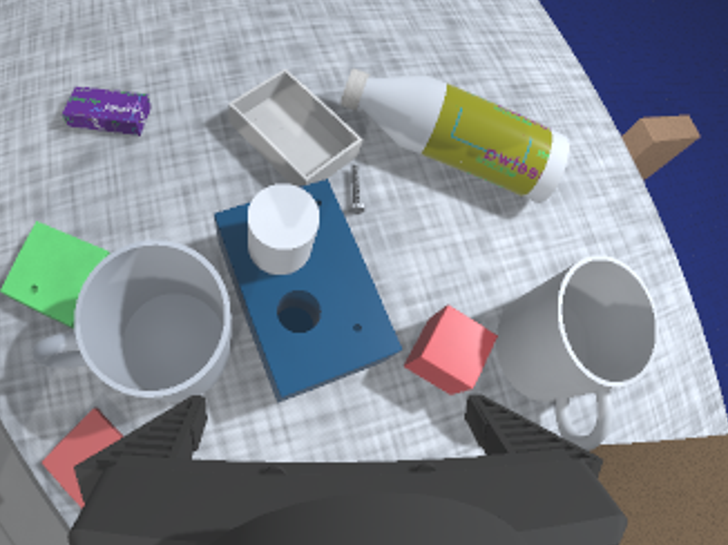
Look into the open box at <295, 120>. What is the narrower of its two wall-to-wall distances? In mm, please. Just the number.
50
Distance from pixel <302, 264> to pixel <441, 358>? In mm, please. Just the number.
99
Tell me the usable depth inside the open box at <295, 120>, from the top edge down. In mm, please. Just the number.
22
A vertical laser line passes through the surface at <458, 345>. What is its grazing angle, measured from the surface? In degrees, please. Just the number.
90
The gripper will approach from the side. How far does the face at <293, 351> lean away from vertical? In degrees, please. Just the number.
90
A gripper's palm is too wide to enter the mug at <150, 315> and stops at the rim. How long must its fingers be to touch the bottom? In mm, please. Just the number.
76
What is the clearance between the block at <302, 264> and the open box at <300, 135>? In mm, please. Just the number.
13
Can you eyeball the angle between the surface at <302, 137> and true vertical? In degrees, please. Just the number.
90
